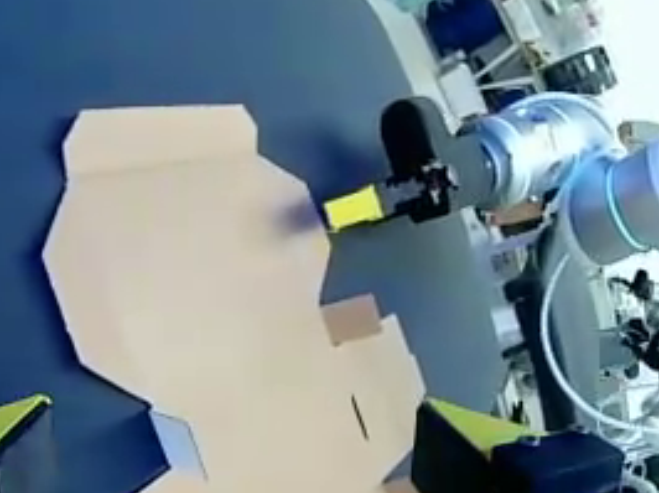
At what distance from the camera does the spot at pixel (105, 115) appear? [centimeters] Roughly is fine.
29 centimeters

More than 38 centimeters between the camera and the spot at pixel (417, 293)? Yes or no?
Yes

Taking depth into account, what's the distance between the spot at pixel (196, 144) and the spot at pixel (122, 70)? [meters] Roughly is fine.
0.08 meters

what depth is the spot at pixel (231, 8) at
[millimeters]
463 millimeters

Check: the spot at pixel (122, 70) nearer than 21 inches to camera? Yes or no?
Yes

